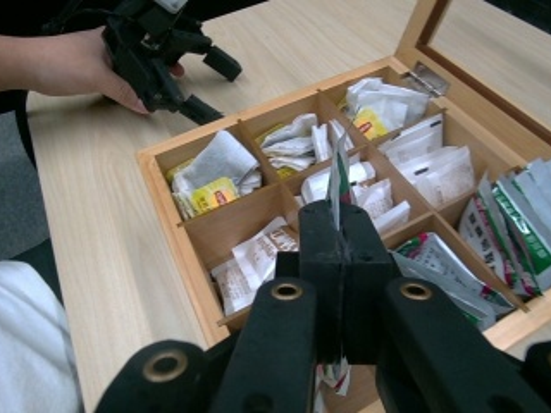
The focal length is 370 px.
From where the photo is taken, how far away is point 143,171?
0.264 m

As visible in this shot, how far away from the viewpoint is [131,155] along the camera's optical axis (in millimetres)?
383

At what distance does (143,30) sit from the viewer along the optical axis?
347mm

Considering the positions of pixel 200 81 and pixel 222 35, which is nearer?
pixel 200 81

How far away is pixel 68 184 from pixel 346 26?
1.275ft

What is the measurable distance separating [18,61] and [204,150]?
0.720 feet

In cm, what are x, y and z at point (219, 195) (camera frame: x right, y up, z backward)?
(-3.8, 0.8, -26.3)

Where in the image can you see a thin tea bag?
[336, 184]

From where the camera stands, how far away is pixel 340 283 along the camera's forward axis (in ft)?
0.263

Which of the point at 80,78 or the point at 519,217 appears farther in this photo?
the point at 80,78

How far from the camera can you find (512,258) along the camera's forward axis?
0.190m

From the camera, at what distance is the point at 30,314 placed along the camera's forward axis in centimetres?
33.1

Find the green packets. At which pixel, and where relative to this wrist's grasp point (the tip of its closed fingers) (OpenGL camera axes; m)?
(526, 224), offset (0.126, -0.002, -0.090)

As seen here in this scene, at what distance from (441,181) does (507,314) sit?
104mm

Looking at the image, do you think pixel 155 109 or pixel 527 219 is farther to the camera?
pixel 155 109

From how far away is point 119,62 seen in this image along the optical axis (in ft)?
1.162

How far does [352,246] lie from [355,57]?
421mm

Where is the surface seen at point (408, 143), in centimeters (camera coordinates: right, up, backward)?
(9.8, 4.6, -26.9)

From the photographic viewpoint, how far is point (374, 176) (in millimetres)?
262
